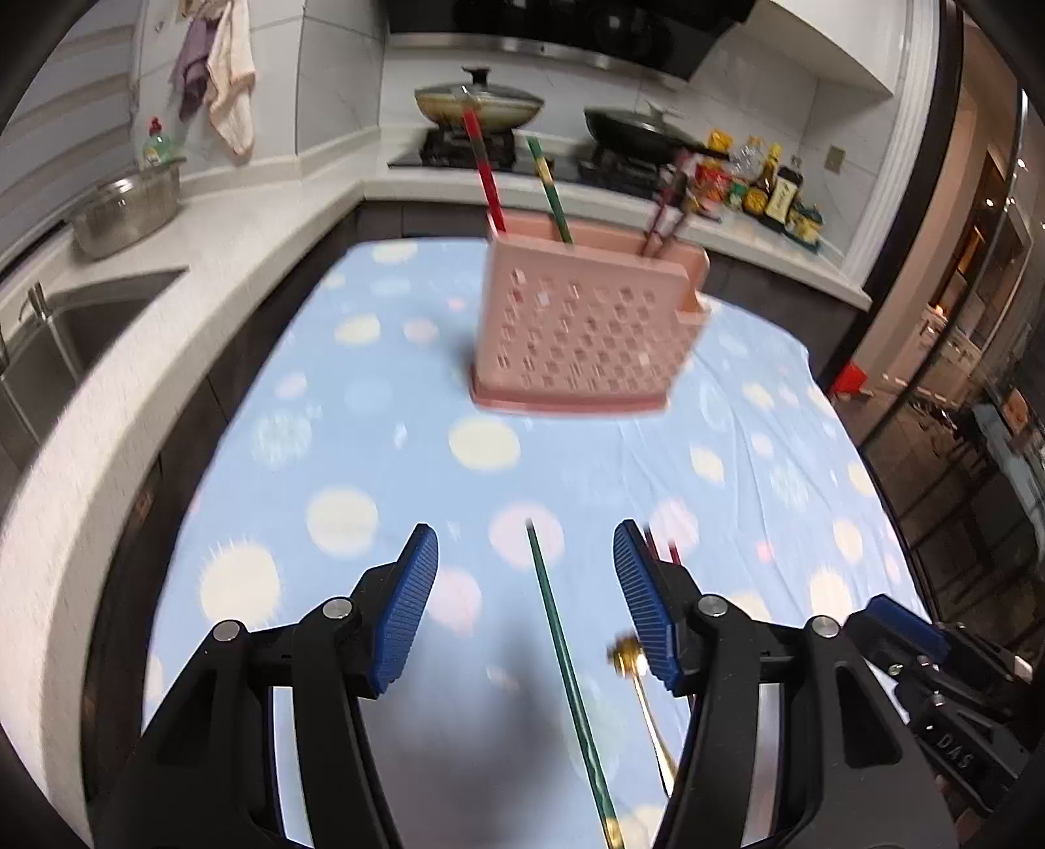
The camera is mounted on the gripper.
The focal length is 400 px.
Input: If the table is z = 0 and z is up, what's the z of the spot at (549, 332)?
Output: 7.7 centimeters
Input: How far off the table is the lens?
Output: 23.4 centimeters
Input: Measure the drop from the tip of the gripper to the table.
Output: 11.6 centimeters
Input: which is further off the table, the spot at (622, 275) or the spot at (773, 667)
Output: the spot at (773, 667)
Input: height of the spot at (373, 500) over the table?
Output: 0.0 centimeters
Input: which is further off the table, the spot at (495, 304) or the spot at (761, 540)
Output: the spot at (495, 304)
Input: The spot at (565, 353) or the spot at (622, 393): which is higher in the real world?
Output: the spot at (565, 353)
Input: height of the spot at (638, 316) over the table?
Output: 9.7 centimeters
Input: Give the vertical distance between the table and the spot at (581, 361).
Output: 5.3 centimeters
